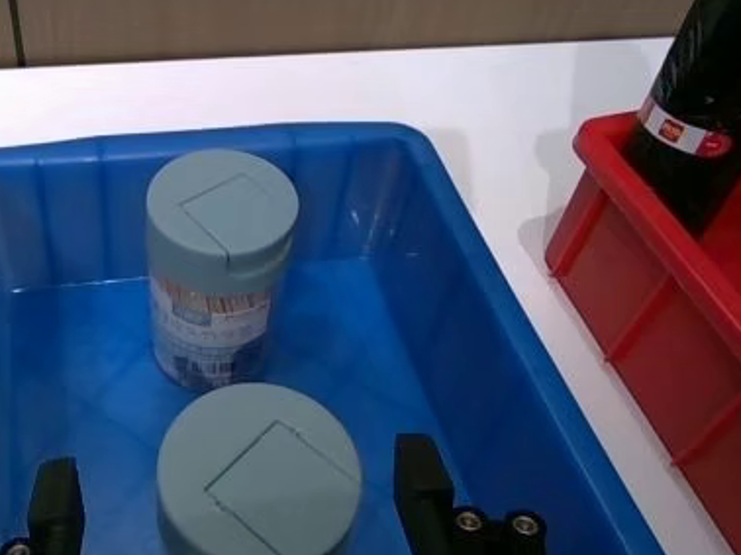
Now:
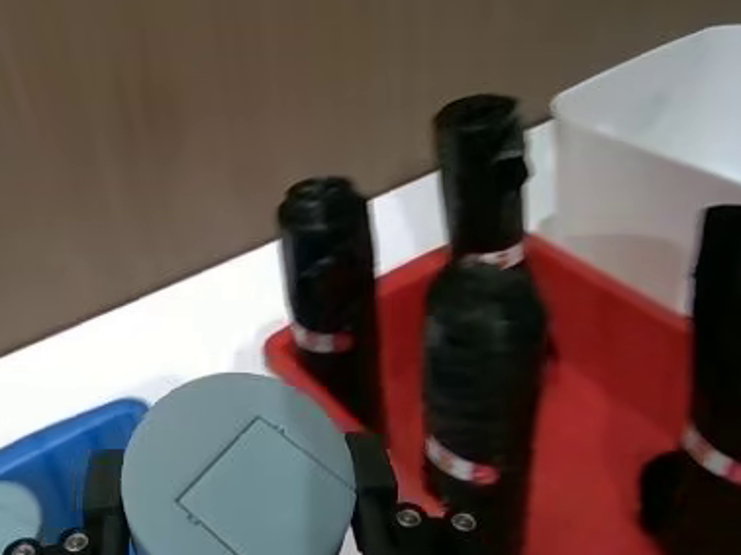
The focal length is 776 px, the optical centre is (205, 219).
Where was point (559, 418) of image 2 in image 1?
out of view
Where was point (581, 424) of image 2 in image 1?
out of view
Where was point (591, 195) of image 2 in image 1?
out of view
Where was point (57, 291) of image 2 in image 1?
[302, 6]
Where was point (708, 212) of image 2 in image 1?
out of view
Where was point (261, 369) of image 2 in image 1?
[514, 170]
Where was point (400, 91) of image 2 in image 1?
out of view
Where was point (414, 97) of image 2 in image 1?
out of view
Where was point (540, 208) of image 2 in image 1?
out of view
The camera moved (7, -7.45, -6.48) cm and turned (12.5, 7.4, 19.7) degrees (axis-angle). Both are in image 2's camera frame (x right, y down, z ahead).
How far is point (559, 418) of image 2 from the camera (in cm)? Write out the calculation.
Same point in image 1: out of view, so can't triangulate
Depth: about 40.9 cm
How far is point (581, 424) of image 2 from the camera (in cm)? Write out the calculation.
Same point in image 1: out of view, so can't triangulate
Depth: about 40.5 cm
